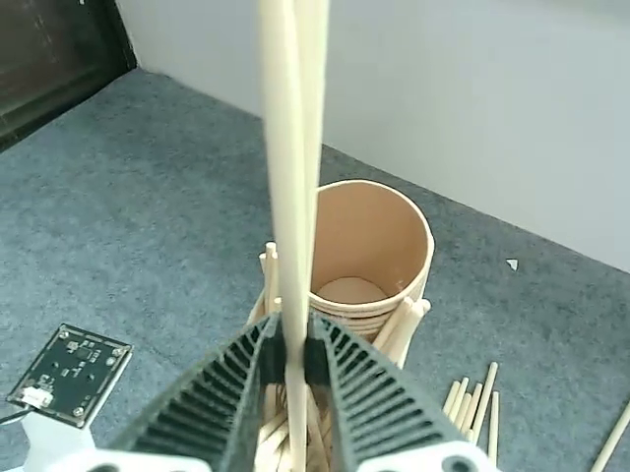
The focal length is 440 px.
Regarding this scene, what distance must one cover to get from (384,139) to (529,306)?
0.214 m

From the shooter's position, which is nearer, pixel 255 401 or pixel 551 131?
pixel 255 401

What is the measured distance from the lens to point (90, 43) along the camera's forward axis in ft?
1.910

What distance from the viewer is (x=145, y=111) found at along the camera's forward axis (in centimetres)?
57.4

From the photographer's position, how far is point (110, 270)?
424 mm

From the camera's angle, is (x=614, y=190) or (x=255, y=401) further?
(x=614, y=190)

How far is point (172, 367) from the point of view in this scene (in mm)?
364

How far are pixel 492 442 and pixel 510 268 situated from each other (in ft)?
0.520

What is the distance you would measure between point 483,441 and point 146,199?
39.5 centimetres

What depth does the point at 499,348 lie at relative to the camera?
36.8 cm

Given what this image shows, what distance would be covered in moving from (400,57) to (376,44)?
0.024m

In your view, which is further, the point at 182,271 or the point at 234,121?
the point at 234,121

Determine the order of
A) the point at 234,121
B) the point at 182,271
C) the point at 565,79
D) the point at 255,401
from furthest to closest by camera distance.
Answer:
1. the point at 234,121
2. the point at 182,271
3. the point at 565,79
4. the point at 255,401

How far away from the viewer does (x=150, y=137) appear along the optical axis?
543 millimetres

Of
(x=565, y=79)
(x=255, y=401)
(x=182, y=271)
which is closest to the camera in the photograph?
(x=255, y=401)

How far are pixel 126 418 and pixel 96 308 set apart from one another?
109 millimetres

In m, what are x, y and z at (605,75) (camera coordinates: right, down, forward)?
(0.192, -0.111, 0.305)

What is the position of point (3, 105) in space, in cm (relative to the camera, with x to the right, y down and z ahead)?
(-38.9, -15.7, 53.2)

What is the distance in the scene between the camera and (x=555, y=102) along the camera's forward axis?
0.339 metres

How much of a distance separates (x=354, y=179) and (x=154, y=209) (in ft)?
0.713

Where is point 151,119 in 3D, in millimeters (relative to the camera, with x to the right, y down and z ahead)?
(-222, -148, 564)

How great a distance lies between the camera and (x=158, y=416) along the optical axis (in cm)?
8.4

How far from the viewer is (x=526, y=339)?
14.64 inches
